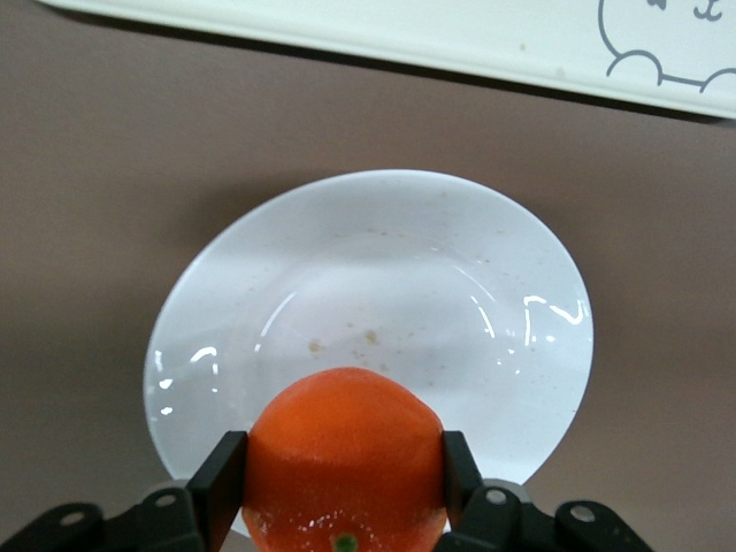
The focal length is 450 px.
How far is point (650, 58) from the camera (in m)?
0.222
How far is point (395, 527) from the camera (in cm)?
13.3
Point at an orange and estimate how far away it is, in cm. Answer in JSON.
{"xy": [343, 466], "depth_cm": 13.4}
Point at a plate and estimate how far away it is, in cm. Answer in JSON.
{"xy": [415, 276], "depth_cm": 23.7}
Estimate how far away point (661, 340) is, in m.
0.295
